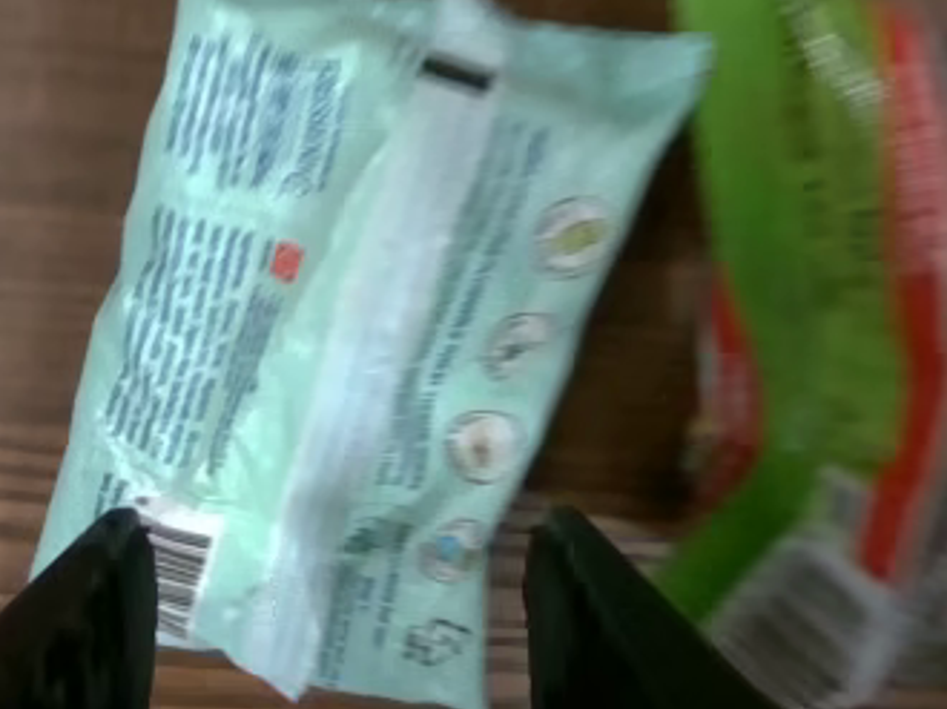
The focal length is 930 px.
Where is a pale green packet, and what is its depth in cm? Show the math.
Position in the image: (406, 142)
Opposite edges: (125, 241), (557, 388)
Span in pixels = √((557 - 125)² + (388 - 241)²) = 456 px
Actual span ≈ 7.0 cm
Distance from the camera = focal length · actual span / span in pixels = 930 · 7.0 / 456 = 14.3 cm
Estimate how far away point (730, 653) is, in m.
0.149
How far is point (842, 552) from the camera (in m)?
0.144
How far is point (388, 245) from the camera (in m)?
0.134
